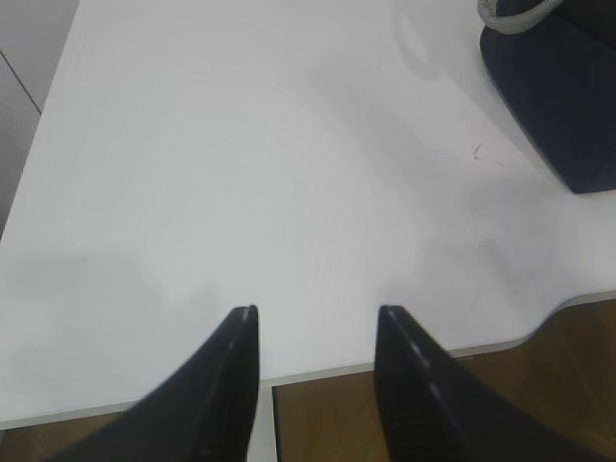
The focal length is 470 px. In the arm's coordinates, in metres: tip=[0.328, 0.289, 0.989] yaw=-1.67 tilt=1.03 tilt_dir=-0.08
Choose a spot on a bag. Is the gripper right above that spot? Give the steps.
Bag: at (558, 96)
Where the gripper would land: below the picture
Offset right in the picture ≈ 0.200 m
Offset up in the picture ≈ 0.278 m
Picture right, in the arm's axes = (cos(yaw), sin(yaw)) = (cos(-1.67), sin(-1.67)) = (-0.099, -0.995)
Picture up, in the arm's axes = (-sin(yaw), cos(yaw)) = (0.995, -0.099)
Move = offset right · picture right + offset up · picture up = 0.200 · (-0.099, -0.995) + 0.278 · (0.995, -0.099) = (0.257, -0.227) m
Goal = tip + move = (0.328, 0.289) + (0.257, -0.227) = (0.585, 0.062) m
Length of the move = √(0.257² + (-0.227)²) = 0.343 m
Lined up (within 0.02 m)? 0.343 ≥ 0.02, so no
